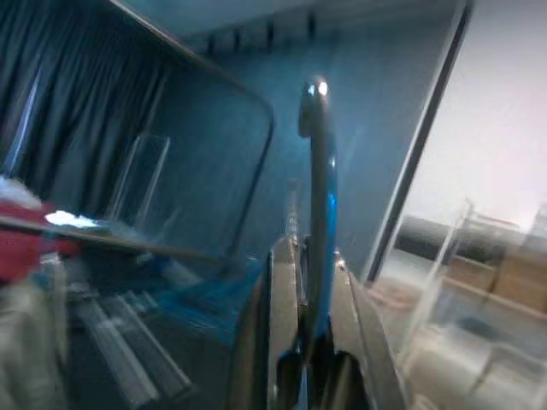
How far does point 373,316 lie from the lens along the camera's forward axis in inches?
2.87

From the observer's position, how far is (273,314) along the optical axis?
72 millimetres

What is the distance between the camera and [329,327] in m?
0.078

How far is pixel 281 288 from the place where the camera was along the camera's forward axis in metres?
0.079

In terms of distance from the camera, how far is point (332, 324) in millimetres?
75

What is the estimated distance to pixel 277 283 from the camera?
8.0 centimetres

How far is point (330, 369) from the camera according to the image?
7.1cm
